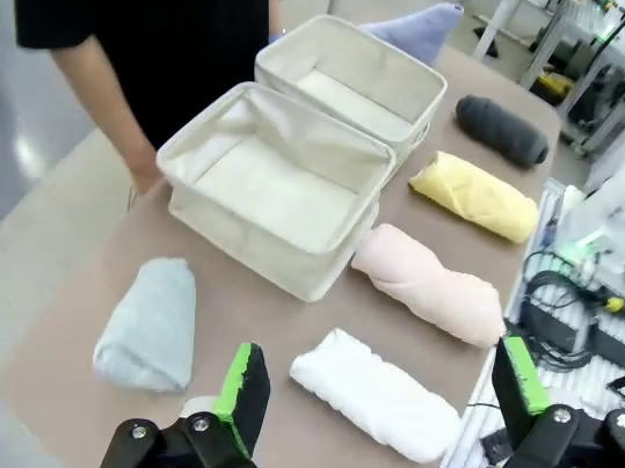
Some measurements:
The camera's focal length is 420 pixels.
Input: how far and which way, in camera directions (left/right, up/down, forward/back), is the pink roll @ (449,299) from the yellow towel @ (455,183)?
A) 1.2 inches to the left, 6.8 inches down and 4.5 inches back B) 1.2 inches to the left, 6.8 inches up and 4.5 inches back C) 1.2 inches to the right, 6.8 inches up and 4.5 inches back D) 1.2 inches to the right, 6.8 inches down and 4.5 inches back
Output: A
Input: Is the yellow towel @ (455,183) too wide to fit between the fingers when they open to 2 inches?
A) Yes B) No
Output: A
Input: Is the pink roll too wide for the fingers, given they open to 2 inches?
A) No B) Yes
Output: B
